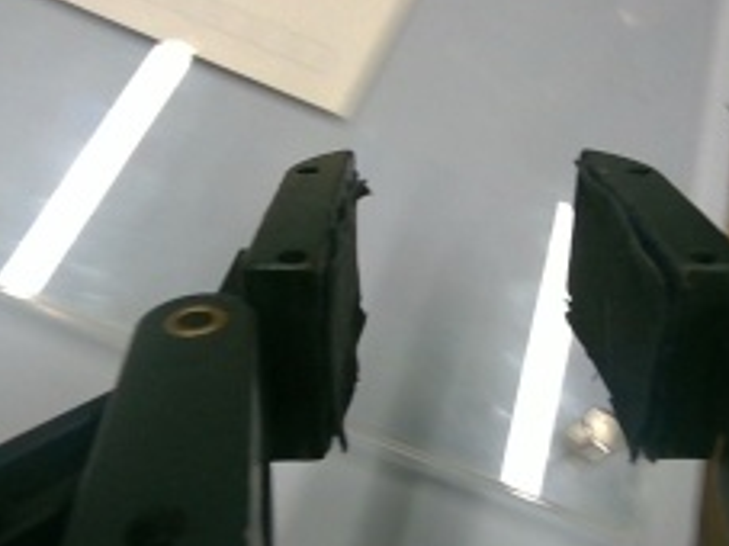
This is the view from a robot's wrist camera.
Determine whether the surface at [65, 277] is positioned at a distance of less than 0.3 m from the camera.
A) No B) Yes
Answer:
B
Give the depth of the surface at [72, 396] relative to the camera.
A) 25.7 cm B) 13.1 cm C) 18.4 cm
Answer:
B
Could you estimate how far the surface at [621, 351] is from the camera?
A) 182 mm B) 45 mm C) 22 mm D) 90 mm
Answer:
D
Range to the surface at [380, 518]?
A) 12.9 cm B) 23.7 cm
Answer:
A
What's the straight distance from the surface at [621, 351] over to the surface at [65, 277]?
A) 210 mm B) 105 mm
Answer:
B
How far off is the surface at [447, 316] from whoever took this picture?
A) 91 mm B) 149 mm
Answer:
B
